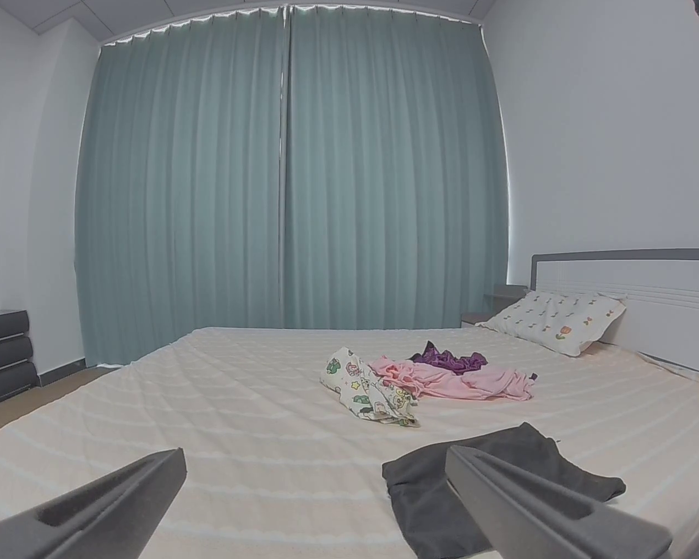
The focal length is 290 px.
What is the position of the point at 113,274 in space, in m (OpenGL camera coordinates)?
(-1.737, 0.082, -1.697)

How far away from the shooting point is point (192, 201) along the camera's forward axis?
5.793 ft

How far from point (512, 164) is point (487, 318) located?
3.718 feet

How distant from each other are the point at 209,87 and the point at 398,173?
1.511m

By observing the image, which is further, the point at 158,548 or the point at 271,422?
the point at 271,422

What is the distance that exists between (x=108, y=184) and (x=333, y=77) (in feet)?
6.060

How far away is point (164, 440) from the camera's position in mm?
388

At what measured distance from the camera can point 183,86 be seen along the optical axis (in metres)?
1.731

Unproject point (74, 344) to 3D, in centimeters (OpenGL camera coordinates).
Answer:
(-209.2, -43.9, -154.7)

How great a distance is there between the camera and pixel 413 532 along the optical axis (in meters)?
0.249

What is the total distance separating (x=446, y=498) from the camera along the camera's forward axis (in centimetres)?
29.7

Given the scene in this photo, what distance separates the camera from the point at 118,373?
65.2 centimetres

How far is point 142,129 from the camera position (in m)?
1.703

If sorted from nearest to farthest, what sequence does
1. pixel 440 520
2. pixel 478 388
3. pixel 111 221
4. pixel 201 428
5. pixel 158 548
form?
pixel 158 548
pixel 440 520
pixel 201 428
pixel 478 388
pixel 111 221

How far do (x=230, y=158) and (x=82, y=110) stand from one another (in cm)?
148.3

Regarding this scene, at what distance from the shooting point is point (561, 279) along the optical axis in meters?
1.436

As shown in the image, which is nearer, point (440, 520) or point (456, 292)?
point (440, 520)

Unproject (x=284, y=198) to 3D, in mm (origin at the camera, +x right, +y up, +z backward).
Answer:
(-419, 541, -1831)

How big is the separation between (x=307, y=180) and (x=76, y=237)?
6.060 feet

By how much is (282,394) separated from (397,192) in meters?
1.621

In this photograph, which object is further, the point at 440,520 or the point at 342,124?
the point at 342,124

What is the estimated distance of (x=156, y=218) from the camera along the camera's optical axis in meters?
1.735

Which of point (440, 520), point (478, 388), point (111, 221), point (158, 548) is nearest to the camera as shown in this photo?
point (158, 548)
